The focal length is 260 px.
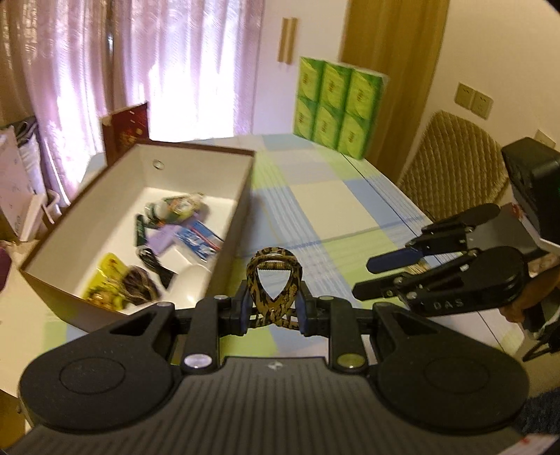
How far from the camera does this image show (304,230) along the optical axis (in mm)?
487

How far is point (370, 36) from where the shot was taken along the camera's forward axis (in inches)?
25.62

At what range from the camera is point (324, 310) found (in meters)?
0.099

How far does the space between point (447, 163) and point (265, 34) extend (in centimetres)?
109.9

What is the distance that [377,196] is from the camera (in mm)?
603

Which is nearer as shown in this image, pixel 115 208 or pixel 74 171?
pixel 115 208

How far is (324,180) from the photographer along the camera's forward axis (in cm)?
62.7

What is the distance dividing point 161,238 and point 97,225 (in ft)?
0.391

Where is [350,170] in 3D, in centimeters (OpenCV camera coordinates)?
(20.5, -14.5, 68.2)

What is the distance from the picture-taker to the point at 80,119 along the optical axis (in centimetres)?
108.0

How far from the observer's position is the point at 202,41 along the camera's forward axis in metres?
1.137

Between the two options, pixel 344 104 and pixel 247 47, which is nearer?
pixel 344 104

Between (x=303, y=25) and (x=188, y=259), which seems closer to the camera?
(x=188, y=259)

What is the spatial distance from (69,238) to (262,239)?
32.4cm

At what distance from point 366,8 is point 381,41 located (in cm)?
13.6

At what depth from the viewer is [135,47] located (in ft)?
3.312

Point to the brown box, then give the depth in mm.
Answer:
(242, 188), 371 mm

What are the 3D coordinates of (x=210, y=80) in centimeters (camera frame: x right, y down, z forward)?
(-37.6, -82.9, 132.1)
